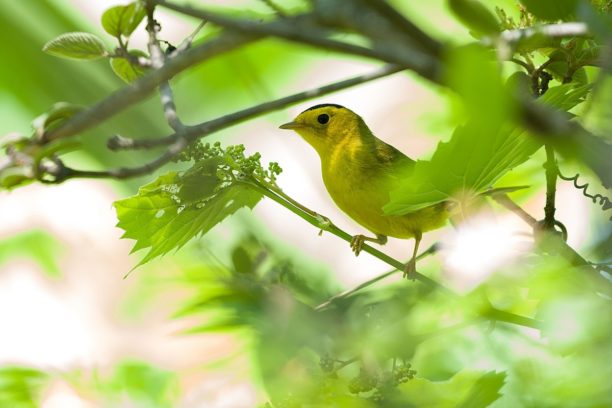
Query: Can you tell how far the green leaf at (475, 157) is from the camera?
Result: 12.4 inches.
Query: which is deeper pixel (429, 312) or pixel (419, 44)
Result: Pixel (429, 312).
Query: Quick sanity check: pixel (391, 340) more than 5 inches out from the camera?
Result: Yes.
Query: Distance of pixel (516, 139) from the lens?
Result: 13.2 inches.
Query: Any idea how far the green leaf at (475, 157) is from pixel (429, 312)?
Result: 4.8 inches.
Query: Estimate the real-world distance between pixel (391, 340) and pixel (516, 139).
Result: 3.7 inches.
